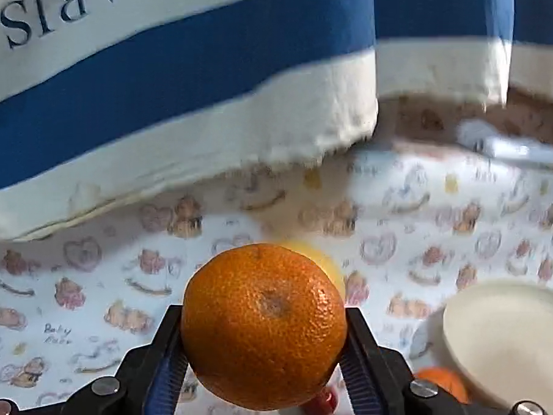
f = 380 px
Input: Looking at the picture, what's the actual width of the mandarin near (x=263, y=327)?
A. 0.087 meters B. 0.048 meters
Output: B
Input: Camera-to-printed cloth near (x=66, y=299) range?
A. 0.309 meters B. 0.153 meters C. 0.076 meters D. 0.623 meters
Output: A
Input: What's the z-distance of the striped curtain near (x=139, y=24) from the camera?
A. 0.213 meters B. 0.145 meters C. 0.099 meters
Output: A
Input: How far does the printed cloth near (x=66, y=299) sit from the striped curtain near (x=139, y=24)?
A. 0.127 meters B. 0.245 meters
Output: B
